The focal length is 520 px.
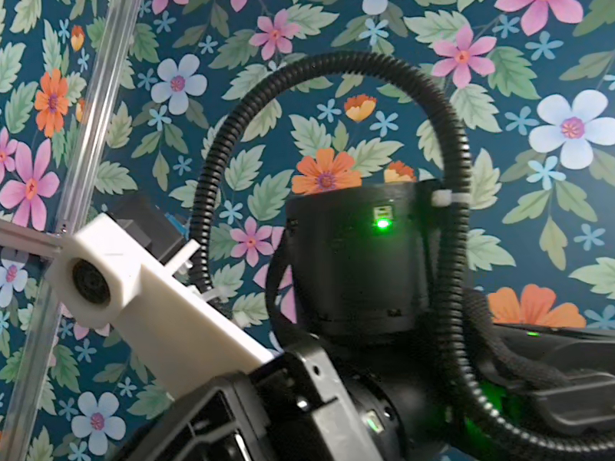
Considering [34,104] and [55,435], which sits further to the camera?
[55,435]

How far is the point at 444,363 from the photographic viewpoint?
240mm

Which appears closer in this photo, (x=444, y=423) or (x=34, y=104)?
(x=444, y=423)

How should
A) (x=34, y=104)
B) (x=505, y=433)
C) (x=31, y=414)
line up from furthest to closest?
(x=31, y=414), (x=34, y=104), (x=505, y=433)

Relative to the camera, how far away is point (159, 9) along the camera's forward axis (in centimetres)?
81.4

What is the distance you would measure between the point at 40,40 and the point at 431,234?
0.57 m

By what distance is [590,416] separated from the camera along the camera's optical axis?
0.24 meters

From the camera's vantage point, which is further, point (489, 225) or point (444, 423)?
point (489, 225)

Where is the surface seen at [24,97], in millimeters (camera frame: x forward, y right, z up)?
(594, -356, 162)

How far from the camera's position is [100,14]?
758 millimetres

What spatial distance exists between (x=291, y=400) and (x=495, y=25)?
0.72m

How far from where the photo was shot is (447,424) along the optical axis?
9.53 inches

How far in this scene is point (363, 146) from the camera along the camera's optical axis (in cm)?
76.8

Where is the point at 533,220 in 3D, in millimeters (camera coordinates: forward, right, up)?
(750, 252, 7)

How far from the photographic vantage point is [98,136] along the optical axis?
0.77 metres

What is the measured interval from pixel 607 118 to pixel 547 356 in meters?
0.57

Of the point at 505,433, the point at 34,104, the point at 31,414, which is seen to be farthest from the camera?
the point at 31,414

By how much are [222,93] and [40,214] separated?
0.32 metres

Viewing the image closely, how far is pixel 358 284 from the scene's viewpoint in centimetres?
23.6

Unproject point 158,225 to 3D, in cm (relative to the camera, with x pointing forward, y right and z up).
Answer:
(20.1, -6.0, 0.2)

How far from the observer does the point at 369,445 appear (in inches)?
6.62

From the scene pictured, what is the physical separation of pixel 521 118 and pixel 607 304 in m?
0.23

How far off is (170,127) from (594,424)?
0.67 m
